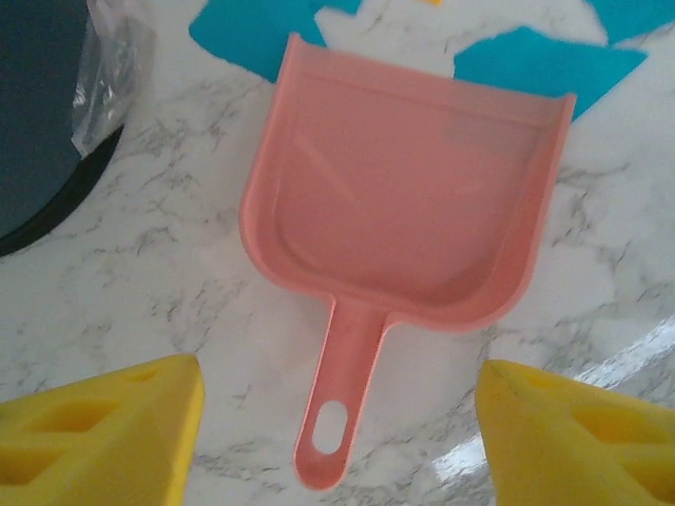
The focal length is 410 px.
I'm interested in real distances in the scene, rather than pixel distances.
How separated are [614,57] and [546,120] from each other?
44 mm

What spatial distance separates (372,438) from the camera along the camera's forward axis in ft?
0.714

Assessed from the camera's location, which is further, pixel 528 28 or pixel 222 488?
pixel 222 488

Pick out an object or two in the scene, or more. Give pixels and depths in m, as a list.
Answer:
- dustpan (401,201): 0.216 m
- bench (633,353): 0.202 m

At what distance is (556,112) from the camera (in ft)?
0.675

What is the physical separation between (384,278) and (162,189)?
134mm

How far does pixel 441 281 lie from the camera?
214 millimetres

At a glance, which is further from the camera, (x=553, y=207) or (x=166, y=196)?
(x=166, y=196)

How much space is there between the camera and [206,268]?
23.0 centimetres

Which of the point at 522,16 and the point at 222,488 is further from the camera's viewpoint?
the point at 222,488

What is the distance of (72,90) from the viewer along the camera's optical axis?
0.202 metres

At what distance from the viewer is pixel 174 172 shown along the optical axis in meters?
0.233

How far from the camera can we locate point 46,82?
0.619 ft

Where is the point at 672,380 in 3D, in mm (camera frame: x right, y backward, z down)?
(164, -200, 63)

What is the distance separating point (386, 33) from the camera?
21.7 centimetres

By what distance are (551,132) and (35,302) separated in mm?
303

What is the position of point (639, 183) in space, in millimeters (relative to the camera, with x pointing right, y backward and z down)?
(150, -202, -33)

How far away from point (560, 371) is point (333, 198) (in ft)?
0.476
